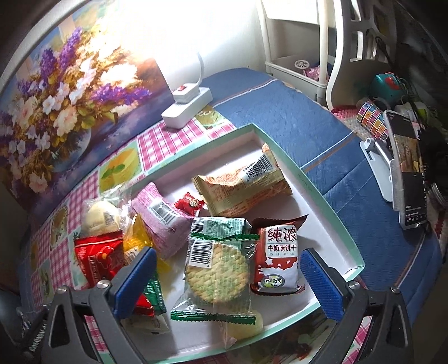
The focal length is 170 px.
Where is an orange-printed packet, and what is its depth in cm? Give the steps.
Position in the image: (231, 193)
Endpoints: (206, 202), (279, 168)
Apparent span = sqrt((279 - 206)^2 + (202 - 168)^2) = 81 px
Real span: about 8.8 cm
Distance from the camera = focal length * real span / apparent span = 170 * 8.8 / 81 = 18.5 cm
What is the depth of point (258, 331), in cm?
11.9
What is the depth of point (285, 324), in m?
0.115
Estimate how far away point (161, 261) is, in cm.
17.1
